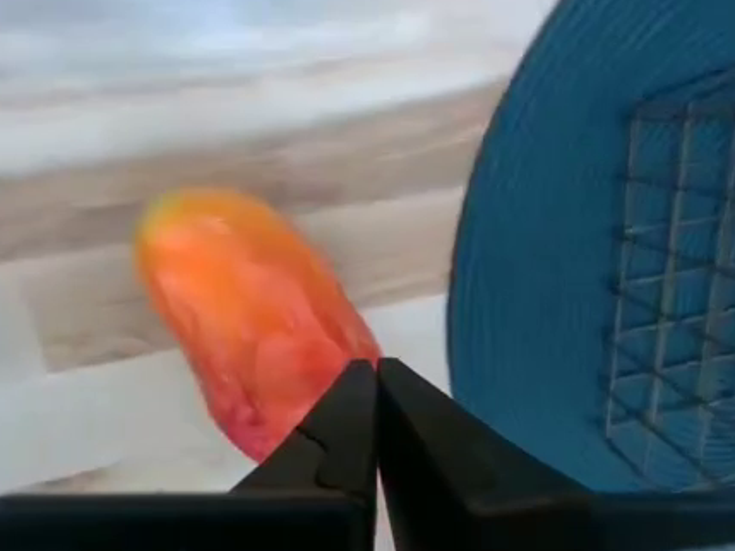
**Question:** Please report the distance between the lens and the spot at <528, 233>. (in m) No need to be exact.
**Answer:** 0.25 m

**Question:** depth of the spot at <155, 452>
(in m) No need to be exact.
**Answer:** 0.22 m

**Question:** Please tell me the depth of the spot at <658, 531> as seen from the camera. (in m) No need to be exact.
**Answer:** 0.04 m

